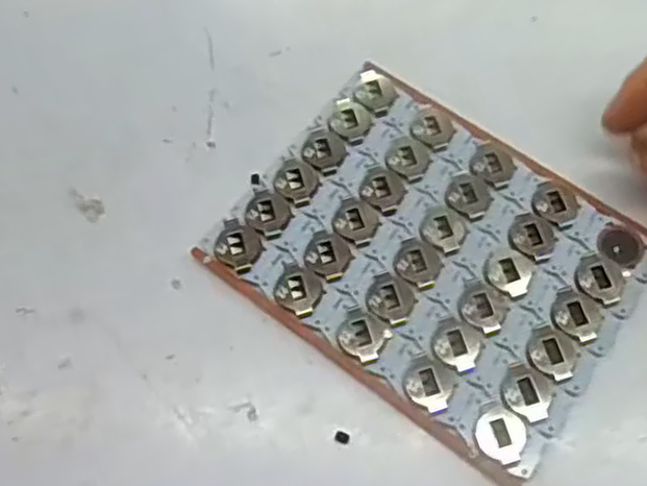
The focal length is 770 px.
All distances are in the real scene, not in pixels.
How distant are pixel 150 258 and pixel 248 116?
0.246ft

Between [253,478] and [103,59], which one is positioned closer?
[253,478]

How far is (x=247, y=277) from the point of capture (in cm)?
30.1

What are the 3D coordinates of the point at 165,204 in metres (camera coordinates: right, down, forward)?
(-0.064, -0.016, 0.319)

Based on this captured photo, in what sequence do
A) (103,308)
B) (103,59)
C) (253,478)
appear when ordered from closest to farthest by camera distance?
(253,478), (103,308), (103,59)

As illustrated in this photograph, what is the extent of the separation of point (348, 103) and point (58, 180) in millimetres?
124

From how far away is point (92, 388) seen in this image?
0.292 m

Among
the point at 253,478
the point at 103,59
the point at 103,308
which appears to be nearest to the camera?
the point at 253,478

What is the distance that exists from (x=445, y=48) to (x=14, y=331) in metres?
0.217

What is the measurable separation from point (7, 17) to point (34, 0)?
0.014 metres

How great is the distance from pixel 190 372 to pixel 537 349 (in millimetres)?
128

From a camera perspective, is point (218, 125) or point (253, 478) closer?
point (253, 478)

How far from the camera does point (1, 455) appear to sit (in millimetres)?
284

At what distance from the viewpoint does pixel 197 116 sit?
13.26 inches

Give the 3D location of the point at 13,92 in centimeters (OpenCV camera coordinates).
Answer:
(-13.5, -6.6, 34.3)

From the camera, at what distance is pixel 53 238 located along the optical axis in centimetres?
31.6

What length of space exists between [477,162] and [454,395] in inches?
3.84

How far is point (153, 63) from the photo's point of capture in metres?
0.348

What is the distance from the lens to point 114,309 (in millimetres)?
305

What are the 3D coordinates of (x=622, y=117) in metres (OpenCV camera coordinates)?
(0.119, -0.050, 0.299)

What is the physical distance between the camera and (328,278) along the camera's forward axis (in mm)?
299

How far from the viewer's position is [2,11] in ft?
1.185

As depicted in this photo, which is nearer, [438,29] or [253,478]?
[253,478]
